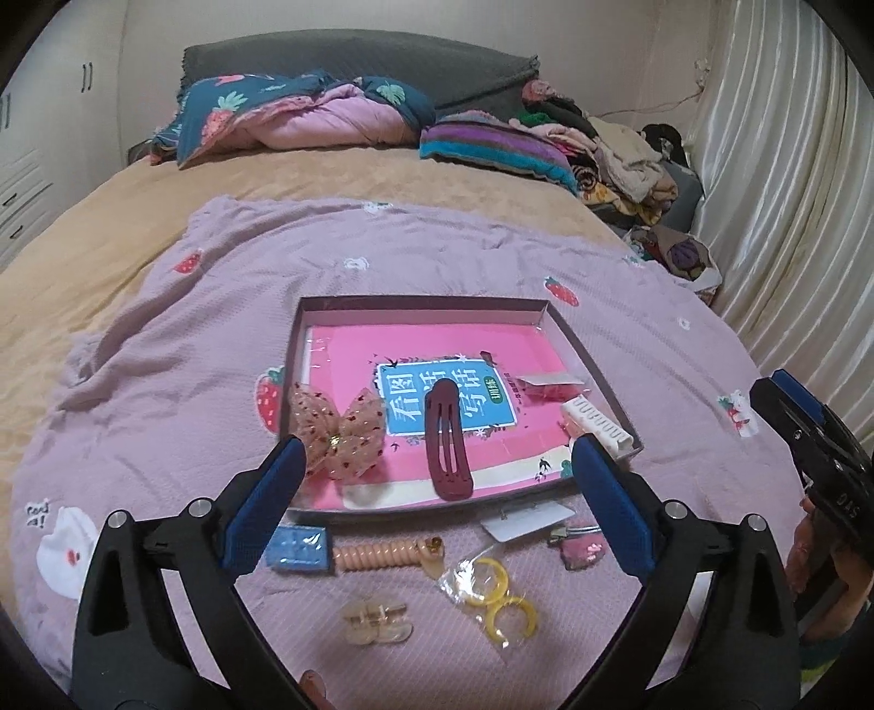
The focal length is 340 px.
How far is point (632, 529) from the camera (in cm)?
6.6
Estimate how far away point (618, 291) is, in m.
0.547
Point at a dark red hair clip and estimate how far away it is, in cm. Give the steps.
Location: (447, 440)
Edges: (425, 443), (463, 437)
Size in pixels = sqrt((463 - 425)**2 + (443 - 437)**2) = 38 px
Real size ~ 3.3 cm
Depth = focal length * real size / size in pixels = 340 * 3.3 / 38 = 29.5 cm
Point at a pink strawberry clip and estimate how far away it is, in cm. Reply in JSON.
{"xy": [582, 549], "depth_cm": 20.1}
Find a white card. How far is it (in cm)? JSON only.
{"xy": [527, 519], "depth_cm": 22.6}
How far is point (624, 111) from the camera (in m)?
1.632
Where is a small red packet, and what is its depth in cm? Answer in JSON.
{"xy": [547, 385], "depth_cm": 32.0}
